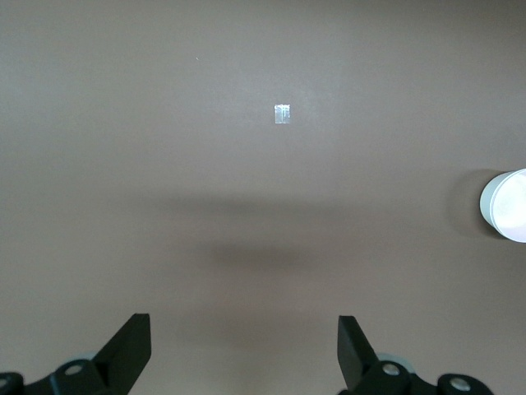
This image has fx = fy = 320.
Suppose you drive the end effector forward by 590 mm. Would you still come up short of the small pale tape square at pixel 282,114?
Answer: No
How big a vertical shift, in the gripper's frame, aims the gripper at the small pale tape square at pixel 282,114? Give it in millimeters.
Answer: Up 169 mm
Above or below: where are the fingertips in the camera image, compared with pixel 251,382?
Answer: Above
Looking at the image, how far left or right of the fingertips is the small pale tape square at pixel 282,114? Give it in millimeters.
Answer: Right 37 mm
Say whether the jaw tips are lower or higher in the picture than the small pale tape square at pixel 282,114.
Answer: Lower
